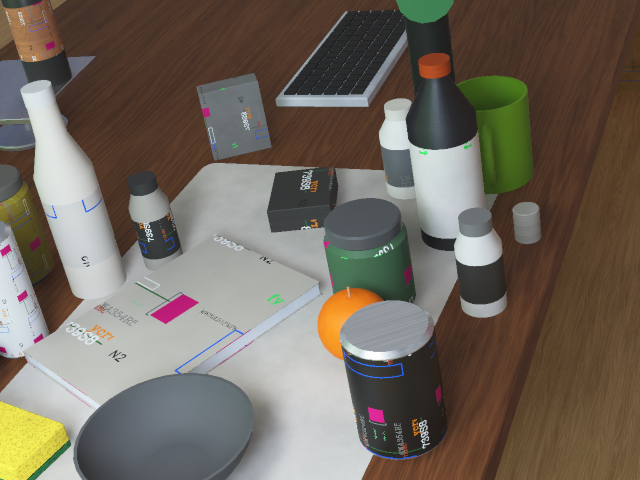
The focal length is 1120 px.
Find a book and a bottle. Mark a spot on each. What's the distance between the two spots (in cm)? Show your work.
Book: at (173, 321), depth ~ 109.3 cm
Bottle: at (152, 221), depth ~ 117.2 cm
Difference in the image plane ~ 10.4 cm
Depth difference = 117.2 - 109.3 = 7.9 cm
Distance = sqrt(difference in the image plane**2 + depth difference**2) = sqrt(10.4**2 + 7.9**2) = 13.1 cm
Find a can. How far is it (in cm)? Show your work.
Position in the image: (394, 379)
Edges: (382, 301), (405, 459)
Span in pixels = sqrt((405 - 382)**2 + (459 - 301)**2) = 160 px
Physical span ~ 12.7 cm
Depth = focal length * physical span / span in pixels = 1120 * 12.7 / 160 = 88.9 cm
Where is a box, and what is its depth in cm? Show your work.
Position in the image: (234, 116)
Edges: (226, 79), (243, 153)
Span in pixels = sqrt((243 - 226)**2 + (153 - 79)**2) = 76 px
Physical span ~ 9.5 cm
Depth = focal length * physical span / span in pixels = 1120 * 9.5 / 76 = 140.0 cm
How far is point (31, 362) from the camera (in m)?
1.097
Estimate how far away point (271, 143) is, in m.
1.420
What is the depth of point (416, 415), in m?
0.873
